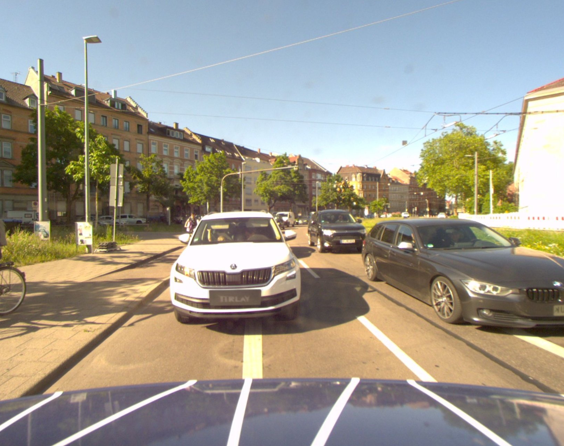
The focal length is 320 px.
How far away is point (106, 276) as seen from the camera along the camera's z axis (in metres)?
8.35

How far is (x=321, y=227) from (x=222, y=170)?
112 feet

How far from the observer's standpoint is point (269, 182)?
5809 cm

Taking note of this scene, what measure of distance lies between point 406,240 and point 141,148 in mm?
55501

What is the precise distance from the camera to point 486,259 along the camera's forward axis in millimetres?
5047

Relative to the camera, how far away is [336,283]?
7836mm

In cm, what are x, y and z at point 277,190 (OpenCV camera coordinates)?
(-124, -569, 5608)

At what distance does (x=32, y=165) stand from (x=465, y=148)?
63212 mm

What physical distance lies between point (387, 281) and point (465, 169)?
206 ft

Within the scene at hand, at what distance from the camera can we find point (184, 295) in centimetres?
388

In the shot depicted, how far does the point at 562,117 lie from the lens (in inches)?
1264

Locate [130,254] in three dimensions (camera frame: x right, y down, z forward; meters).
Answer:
(-6.50, 1.34, 12.79)

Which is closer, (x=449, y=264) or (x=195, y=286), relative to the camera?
(x=195, y=286)

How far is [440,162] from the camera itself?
6158 cm

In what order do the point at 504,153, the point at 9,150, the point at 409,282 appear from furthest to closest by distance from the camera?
the point at 504,153 > the point at 9,150 > the point at 409,282

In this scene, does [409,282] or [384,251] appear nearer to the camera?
[409,282]

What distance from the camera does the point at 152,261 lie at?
456 inches

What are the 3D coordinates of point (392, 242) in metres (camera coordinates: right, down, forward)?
(2.14, 0.39, 6.58)

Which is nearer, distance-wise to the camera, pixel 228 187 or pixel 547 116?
pixel 547 116

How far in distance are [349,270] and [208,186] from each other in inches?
1132

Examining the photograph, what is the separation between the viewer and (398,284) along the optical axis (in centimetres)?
594

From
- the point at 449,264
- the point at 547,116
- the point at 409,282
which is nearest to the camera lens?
the point at 449,264

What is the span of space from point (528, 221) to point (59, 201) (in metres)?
51.9
